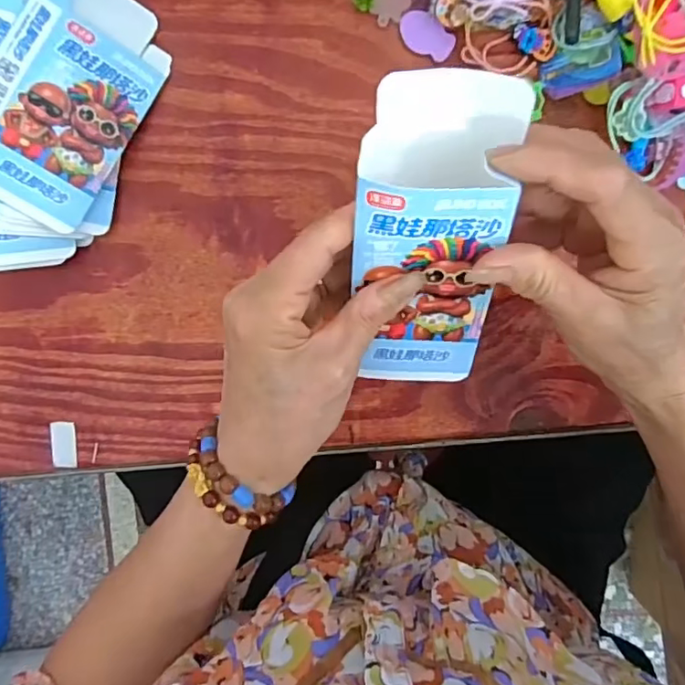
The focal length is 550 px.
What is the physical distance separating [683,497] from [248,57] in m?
0.36

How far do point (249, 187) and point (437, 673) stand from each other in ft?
0.97

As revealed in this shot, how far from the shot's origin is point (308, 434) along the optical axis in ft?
0.81

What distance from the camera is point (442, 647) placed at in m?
0.28

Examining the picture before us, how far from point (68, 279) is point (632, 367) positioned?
13.49 inches

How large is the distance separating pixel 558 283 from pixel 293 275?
11.1 cm

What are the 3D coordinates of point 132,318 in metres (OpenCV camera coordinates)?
(-0.143, -0.016, 0.377)

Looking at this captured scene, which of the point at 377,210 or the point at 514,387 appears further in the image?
the point at 514,387

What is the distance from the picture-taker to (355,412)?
0.38 meters

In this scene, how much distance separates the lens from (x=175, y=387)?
0.38 meters

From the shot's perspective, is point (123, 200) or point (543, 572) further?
point (543, 572)

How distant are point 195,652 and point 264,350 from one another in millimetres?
184

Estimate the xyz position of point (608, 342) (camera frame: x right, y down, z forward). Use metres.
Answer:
(0.116, 0.000, 0.241)

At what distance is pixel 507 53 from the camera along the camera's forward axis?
0.34 meters

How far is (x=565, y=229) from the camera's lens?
270mm

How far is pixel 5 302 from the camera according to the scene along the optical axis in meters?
0.38

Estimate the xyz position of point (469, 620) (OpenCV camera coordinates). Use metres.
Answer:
(0.065, 0.142, 0.282)

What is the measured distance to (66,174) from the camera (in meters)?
0.34

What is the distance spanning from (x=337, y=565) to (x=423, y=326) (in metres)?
0.15

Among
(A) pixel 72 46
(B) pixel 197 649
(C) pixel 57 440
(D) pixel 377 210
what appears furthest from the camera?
(C) pixel 57 440

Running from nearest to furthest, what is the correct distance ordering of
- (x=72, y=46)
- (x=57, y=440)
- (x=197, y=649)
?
(x=197, y=649), (x=72, y=46), (x=57, y=440)

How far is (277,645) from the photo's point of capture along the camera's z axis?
268mm

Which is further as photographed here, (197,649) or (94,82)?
(94,82)
